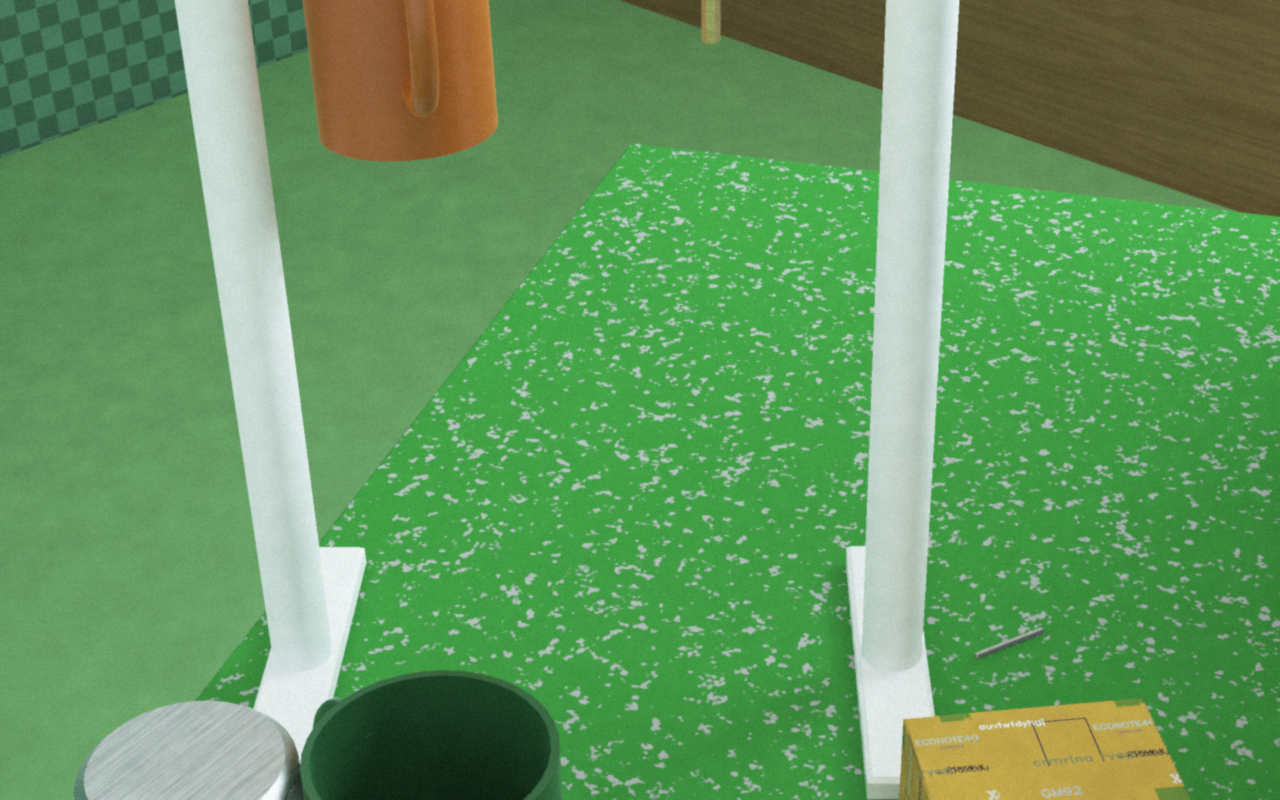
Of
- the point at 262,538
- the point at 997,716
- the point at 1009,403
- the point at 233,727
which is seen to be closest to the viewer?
the point at 233,727

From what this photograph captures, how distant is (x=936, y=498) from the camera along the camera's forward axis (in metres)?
1.007

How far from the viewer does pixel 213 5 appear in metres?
0.731

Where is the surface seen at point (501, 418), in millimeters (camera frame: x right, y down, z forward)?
(-72, 10, 1079)

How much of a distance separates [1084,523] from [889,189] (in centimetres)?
28.6

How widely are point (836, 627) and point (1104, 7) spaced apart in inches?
98.09

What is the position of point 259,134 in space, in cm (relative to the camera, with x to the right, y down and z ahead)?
(-14.0, -9.8, 76.5)

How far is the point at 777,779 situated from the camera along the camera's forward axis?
839mm

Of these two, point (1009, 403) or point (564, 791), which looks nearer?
point (564, 791)

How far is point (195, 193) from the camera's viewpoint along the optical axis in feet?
10.970

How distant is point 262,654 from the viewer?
916mm

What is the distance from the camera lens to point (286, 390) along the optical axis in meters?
0.819

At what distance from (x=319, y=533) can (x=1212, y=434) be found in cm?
162.6

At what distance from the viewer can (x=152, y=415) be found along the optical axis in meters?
2.764

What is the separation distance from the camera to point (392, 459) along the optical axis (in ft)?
3.441

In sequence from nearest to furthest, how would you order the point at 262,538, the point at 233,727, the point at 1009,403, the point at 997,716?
the point at 233,727 < the point at 997,716 < the point at 262,538 < the point at 1009,403

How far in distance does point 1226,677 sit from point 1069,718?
0.128m

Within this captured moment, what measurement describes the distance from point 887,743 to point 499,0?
3364 mm

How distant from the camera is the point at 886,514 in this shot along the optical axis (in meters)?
0.836

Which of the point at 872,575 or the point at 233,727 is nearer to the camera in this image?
the point at 233,727

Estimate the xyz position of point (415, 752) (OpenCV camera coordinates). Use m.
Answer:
(-0.080, 0.125, 0.738)

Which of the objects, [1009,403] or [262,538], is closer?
[262,538]

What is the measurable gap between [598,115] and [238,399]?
9.158ft
